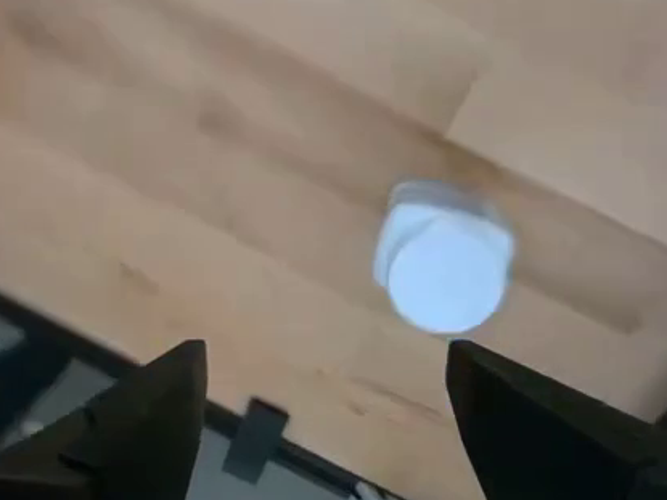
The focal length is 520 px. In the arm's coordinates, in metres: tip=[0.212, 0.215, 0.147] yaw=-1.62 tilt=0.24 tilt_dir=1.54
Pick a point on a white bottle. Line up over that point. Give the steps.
White bottle: at (444, 259)
Spot straight below the gripper: (382, 198)
Offset right in the image ≈ 0.026 m
Offset up in the image ≈ -0.001 m
Image right, in the arm's axes = (cos(yaw), sin(yaw)) = (cos(-1.62), sin(-1.62)) = (-0.049, -0.999)
Image up, in the arm's axes = (-sin(yaw), cos(yaw)) = (0.999, -0.049)
Move = offset right * image right + offset up * image up = 0.026 * (-0.049, -0.999) + (-0.001) * (0.999, -0.049) = (-0.002, -0.026) m
Goal = tip + move = (0.212, 0.215) + (-0.002, -0.026) = (0.210, 0.189) m
Distance to move = sqrt((-0.002)^2 + (-0.026)^2) = 0.026 m
Already lined up (within 0.02 m)? 0.026 >= 0.02, so no
